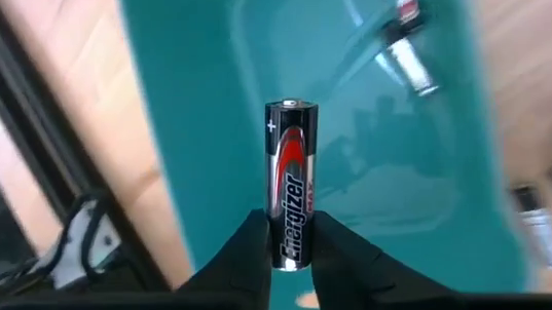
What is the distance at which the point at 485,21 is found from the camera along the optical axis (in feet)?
0.548

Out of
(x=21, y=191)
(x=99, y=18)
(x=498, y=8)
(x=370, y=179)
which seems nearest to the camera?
(x=498, y=8)

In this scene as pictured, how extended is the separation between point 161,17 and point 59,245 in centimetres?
23.8

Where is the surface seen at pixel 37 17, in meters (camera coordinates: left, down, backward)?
(0.240, -0.138, -0.325)

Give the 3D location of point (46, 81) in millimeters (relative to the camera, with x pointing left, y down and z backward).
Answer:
(241, -77, -338)

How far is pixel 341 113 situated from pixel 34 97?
0.314 metres

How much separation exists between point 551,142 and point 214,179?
172mm

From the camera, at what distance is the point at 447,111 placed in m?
0.179

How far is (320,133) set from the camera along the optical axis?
21.2cm

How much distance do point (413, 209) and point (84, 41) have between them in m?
0.306

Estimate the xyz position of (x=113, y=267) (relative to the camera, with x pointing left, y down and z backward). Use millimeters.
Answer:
(133, 92, -261)

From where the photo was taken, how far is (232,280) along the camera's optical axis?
0.199 ft

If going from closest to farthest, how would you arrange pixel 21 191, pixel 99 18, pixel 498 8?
1. pixel 498 8
2. pixel 99 18
3. pixel 21 191

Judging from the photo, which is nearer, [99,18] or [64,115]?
[99,18]

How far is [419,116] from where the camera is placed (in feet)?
0.608

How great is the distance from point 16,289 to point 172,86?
164 mm

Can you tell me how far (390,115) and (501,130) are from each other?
53mm

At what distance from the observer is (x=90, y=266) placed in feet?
0.858

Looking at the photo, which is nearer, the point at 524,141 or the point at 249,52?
the point at 524,141

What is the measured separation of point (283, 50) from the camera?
21.3 centimetres

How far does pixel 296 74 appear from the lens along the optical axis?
212mm

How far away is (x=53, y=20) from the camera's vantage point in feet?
1.029
